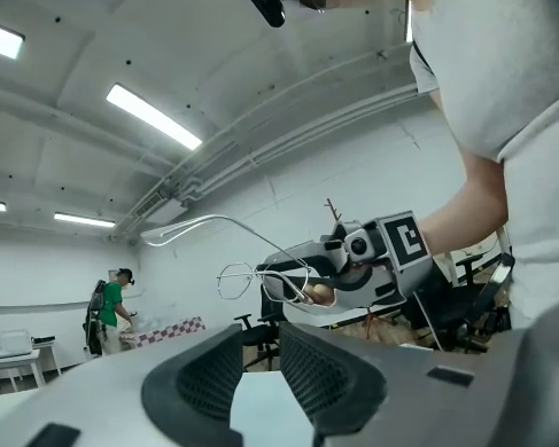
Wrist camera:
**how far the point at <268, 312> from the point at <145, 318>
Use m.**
Roughly 1.56 metres.

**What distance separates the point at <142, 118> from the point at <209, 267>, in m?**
Roughly 2.52 metres.

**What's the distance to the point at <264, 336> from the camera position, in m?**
Roughly 1.58 metres.

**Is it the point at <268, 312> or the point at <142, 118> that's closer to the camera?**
The point at <142, 118>.

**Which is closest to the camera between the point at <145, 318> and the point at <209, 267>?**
The point at <145, 318>.

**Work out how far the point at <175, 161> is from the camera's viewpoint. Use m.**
Roughly 2.77 metres.

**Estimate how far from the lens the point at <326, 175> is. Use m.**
Roughly 2.78 metres.

